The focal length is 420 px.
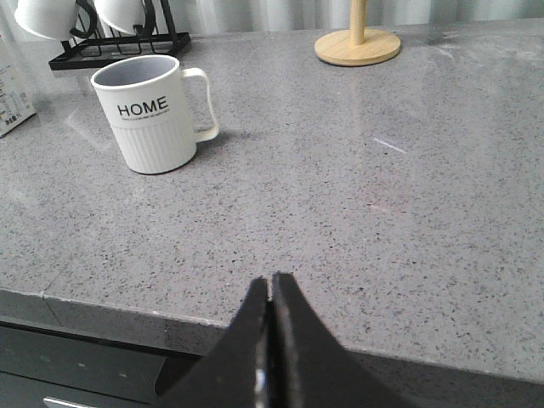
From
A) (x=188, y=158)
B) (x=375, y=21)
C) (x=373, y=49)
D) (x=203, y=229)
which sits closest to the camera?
(x=203, y=229)

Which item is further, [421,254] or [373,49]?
[373,49]

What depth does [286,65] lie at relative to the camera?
2.086 ft

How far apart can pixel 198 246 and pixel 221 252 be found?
21 millimetres

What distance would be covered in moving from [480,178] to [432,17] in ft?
1.560

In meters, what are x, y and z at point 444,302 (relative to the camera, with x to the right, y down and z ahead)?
(0.111, 0.068, 0.266)

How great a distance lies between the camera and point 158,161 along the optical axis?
16.46 inches

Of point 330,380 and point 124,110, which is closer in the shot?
point 330,380

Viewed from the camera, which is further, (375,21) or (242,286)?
(375,21)

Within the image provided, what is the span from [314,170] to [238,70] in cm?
30.8

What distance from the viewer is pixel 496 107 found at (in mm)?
456

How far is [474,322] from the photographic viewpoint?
252mm

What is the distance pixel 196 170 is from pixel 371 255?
0.668 feet

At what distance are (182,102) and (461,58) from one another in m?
0.398

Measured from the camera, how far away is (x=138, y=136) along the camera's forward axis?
398 millimetres

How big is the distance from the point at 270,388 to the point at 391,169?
32.4cm

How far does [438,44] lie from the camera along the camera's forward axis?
629mm

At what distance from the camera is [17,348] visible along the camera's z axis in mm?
397

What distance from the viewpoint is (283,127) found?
0.481m

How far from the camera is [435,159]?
0.392 meters

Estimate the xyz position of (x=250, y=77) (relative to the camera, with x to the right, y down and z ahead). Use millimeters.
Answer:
(-28, -171, 615)

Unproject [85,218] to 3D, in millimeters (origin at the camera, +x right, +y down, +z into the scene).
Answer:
(-168, 22, 384)

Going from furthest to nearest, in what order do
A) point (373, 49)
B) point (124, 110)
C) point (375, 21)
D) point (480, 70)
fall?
point (375, 21), point (373, 49), point (480, 70), point (124, 110)
